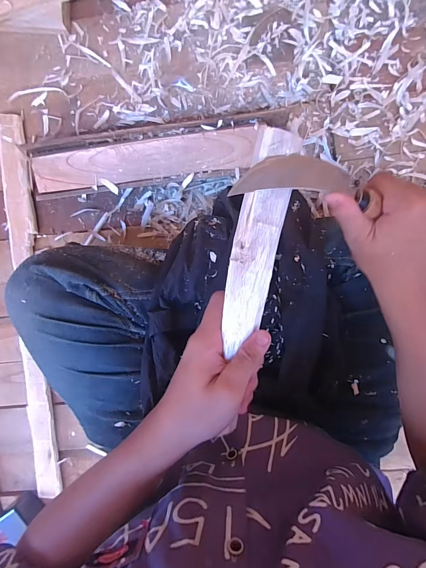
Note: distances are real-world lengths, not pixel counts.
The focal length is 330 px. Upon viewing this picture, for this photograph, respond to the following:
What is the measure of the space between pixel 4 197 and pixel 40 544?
524mm

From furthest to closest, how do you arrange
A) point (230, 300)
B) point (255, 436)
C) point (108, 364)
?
point (108, 364)
point (255, 436)
point (230, 300)

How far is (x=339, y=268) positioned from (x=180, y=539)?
1.054 ft

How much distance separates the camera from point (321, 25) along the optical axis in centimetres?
52.8

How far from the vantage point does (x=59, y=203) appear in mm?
590

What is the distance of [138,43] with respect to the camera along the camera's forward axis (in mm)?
547

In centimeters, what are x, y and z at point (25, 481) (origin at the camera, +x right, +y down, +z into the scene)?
(-38.0, 40.1, 66.3)

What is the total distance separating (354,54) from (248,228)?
19.02 inches

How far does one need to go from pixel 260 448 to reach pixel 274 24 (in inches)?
23.99

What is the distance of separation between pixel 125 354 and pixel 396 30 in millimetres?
639

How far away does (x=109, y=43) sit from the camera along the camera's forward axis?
0.551 meters

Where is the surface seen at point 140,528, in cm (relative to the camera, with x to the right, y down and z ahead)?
(-5.8, 19.6, 26.2)

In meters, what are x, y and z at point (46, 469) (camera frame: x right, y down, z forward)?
(-0.318, 0.353, 0.623)

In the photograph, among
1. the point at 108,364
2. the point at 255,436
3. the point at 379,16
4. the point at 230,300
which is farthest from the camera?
the point at 379,16

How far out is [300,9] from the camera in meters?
0.519

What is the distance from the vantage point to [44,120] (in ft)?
1.899

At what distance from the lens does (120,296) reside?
1.280ft

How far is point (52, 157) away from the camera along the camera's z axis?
0.531 metres

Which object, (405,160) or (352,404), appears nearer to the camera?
(352,404)

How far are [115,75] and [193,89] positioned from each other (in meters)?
0.135

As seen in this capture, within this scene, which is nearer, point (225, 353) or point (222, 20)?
point (225, 353)

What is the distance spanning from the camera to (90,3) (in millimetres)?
546

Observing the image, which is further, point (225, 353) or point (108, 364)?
point (108, 364)
